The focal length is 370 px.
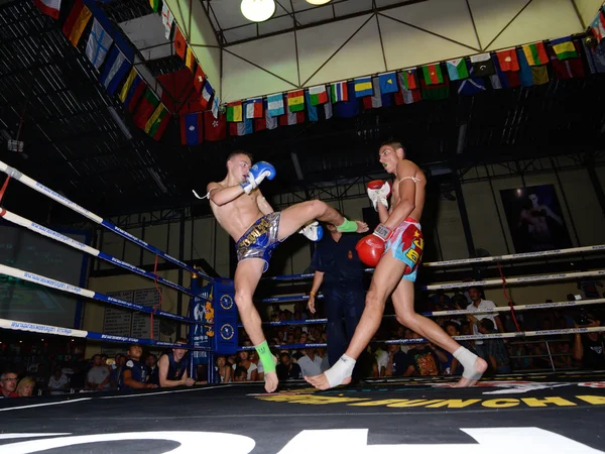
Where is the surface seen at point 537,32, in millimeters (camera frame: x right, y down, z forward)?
(3435, -2832, 5328)

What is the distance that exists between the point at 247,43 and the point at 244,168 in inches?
193

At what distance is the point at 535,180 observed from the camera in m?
11.5

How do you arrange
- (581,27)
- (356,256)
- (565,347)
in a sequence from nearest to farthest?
(356,256) → (581,27) → (565,347)

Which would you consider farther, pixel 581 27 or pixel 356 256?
pixel 581 27

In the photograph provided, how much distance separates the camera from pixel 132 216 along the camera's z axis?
531 inches

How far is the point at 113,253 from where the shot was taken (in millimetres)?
12906

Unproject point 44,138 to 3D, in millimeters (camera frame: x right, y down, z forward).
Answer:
(-5635, -1930, 7988)

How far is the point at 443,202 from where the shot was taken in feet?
38.3

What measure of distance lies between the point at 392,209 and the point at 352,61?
14.3 ft

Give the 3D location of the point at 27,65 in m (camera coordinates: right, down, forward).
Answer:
(-5.01, -2.95, 6.66)

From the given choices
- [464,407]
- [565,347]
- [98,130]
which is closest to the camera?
[464,407]

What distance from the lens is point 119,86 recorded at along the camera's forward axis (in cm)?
512

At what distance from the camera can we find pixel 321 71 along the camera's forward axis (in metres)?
5.90

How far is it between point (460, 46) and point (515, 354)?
555 cm

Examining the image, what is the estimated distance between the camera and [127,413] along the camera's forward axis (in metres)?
1.27

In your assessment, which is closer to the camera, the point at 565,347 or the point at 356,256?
the point at 356,256

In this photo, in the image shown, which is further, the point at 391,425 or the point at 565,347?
the point at 565,347

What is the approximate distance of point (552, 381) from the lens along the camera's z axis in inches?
77.9

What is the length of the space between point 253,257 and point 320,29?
17.7 ft

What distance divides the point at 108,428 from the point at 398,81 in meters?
5.75

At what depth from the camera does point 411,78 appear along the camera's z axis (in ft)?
18.0

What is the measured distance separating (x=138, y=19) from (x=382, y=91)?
380 cm
